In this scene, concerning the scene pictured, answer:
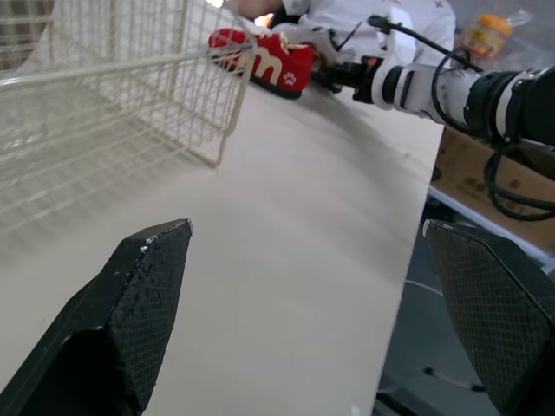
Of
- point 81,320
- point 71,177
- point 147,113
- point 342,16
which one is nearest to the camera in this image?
point 81,320

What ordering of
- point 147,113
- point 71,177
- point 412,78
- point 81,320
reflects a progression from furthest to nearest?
point 412,78
point 147,113
point 71,177
point 81,320

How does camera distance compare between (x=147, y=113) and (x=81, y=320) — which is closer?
(x=81, y=320)

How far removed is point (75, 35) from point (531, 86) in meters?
0.402

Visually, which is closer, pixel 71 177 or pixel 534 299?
pixel 534 299

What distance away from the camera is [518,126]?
29.5 cm

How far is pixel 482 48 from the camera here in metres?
1.235

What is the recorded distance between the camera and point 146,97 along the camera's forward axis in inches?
12.17

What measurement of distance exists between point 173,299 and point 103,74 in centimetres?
11.9

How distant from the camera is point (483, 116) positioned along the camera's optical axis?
32.2 cm

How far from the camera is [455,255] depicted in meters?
0.086

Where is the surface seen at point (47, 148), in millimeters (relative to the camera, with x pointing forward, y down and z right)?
(252, -43, -173)

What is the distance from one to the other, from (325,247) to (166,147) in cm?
16.3

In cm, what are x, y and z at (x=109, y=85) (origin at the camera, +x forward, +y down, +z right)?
(31.7, -11.3, -15.8)

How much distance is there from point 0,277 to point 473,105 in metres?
0.397

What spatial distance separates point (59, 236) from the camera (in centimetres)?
20.6

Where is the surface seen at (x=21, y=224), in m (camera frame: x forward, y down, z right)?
(0.204, 0.011, -0.155)

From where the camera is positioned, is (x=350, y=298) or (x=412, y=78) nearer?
(x=350, y=298)

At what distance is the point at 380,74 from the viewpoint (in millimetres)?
438

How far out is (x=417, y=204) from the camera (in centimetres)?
38.3

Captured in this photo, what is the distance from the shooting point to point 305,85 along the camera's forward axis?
0.466 metres

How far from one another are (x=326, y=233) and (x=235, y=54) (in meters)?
0.157

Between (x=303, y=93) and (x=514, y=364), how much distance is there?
48.5cm
